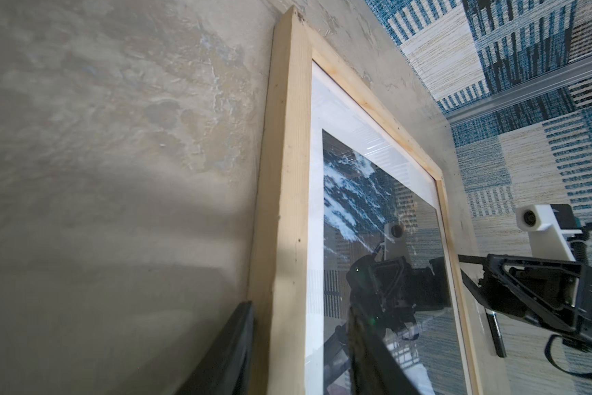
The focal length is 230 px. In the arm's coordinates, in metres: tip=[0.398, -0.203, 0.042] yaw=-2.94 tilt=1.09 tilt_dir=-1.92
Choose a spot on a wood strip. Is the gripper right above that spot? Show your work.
Wood strip: at (279, 258)
Where the gripper would land: (283, 315)
Gap right in the image ≈ -0.005 m
Gap up in the image ≈ 0.022 m
Image right, in the arm's axes = (cos(yaw), sin(yaw)) = (cos(-2.94), sin(-2.94)) = (-0.980, -0.200)
Image up, in the arm's axes = (-sin(yaw), cos(yaw)) = (0.200, -0.980)
Move = gap right × image right + gap up × image up = -0.005 × (-0.980, -0.200) + 0.022 × (0.200, -0.980) = (0.009, -0.021) m
Goal = tip + move = (0.398, -0.203) + (0.009, -0.021) = (0.407, -0.224) m
Distance to move = √(0.009² + (-0.021)²) = 0.023 m
Lined up (within 0.02 m)? 0.023 ≥ 0.02, so no
